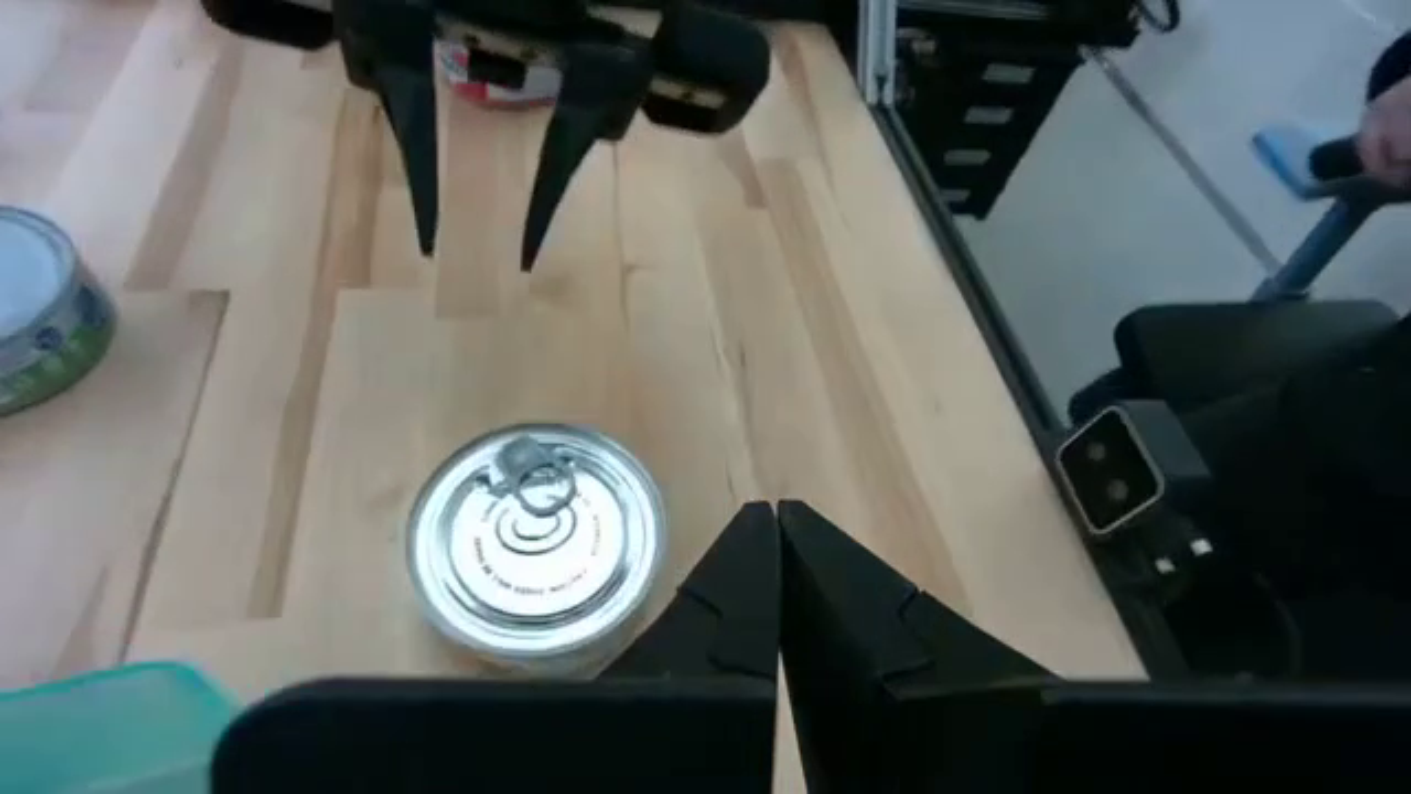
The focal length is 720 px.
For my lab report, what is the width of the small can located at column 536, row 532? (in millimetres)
84 mm.

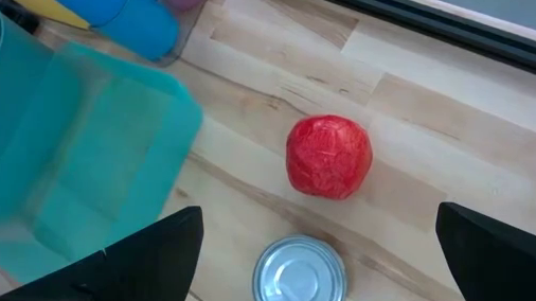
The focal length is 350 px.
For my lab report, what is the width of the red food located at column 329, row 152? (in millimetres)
74 mm.

